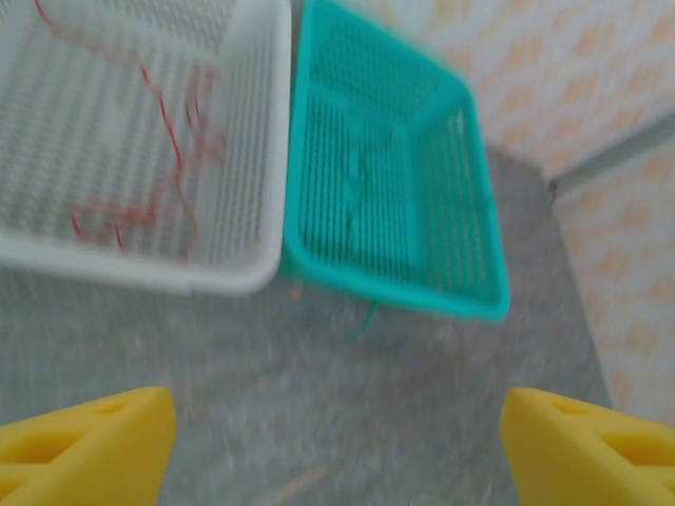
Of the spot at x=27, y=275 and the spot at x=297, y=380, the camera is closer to the spot at x=27, y=275.
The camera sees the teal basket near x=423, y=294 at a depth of 37 centimeters.
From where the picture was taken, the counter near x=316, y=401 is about 39 centimeters away.
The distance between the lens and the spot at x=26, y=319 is 30 centimeters.
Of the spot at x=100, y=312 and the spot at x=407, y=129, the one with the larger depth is the spot at x=407, y=129.
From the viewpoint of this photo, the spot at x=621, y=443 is 7 centimeters away.
